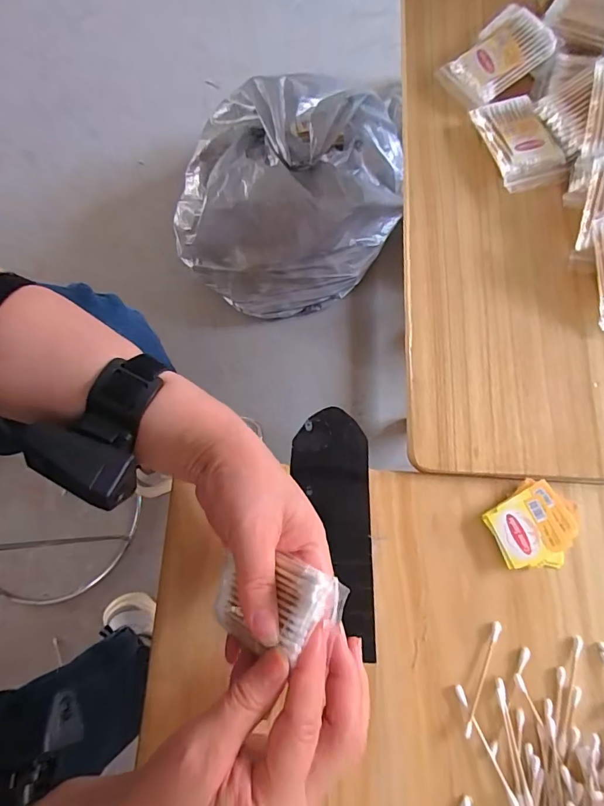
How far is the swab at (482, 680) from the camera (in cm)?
29.1
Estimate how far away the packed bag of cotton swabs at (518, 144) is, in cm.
38.6
